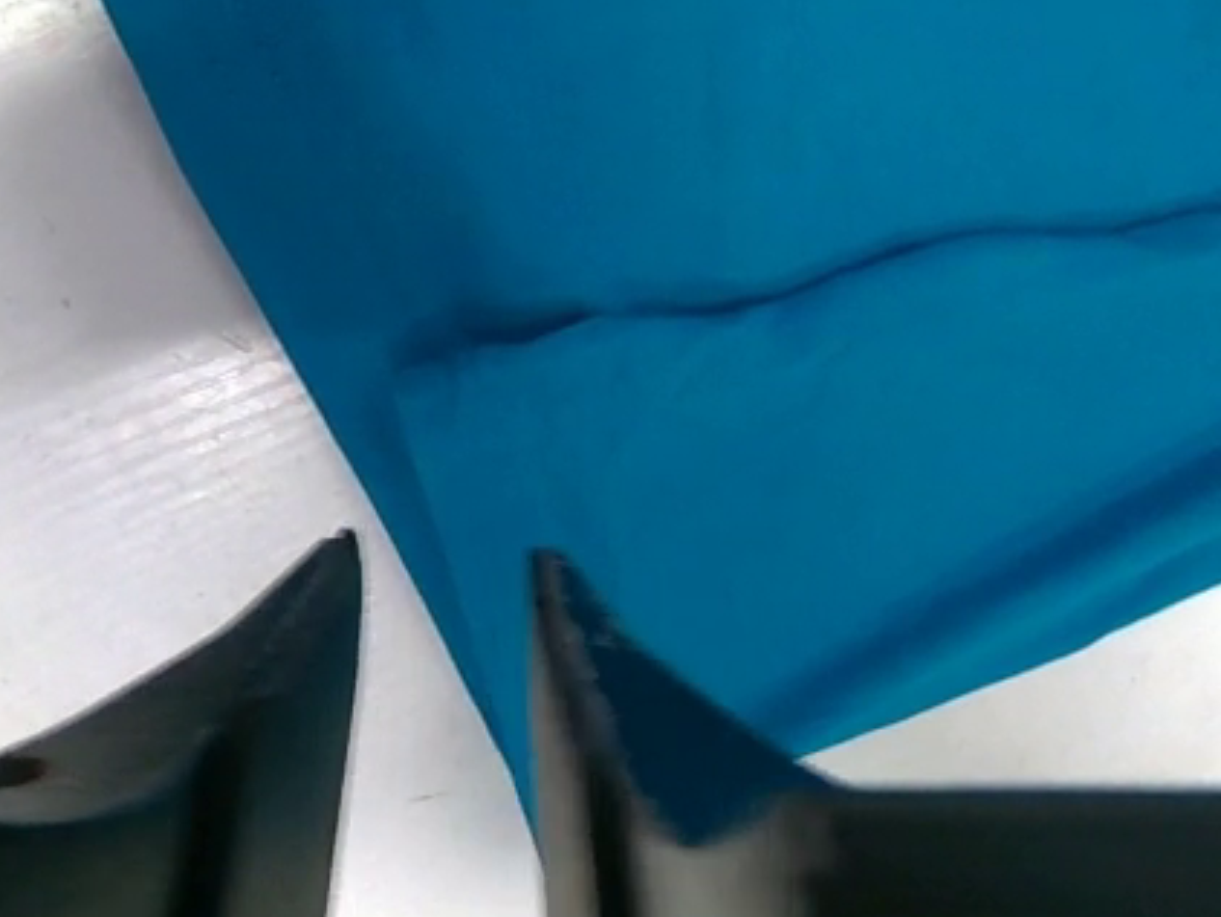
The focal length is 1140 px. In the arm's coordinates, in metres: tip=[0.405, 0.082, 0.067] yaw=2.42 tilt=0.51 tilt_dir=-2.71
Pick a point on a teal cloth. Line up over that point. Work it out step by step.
Teal cloth: pixel (817, 183)
Where the gripper would land: (387, 410)
Error right in the picture ~ 0.078 m
Error up in the picture ~ 0.038 m
Picture right, in the arm's axes = (cos(yaw), sin(yaw)) = (cos(2.42), sin(2.42)) = (-0.751, 0.661)
Picture up, in the arm's axes = (-sin(yaw), cos(yaw)) = (-0.661, -0.751)
Move = error right * picture right + error up * picture up = 0.078 * (-0.751, 0.661) + 0.038 * (-0.661, -0.751) = (-0.084, 0.023) m
Target = tip + move = (0.405, 0.082) + (-0.084, 0.023) = (0.321, 0.105) m
Length of the move = sqrt((-0.084)**2 + 0.023**2) = 0.087 m
Lined up before the move (within 0.02 m)? 0.087 >= 0.02, so no
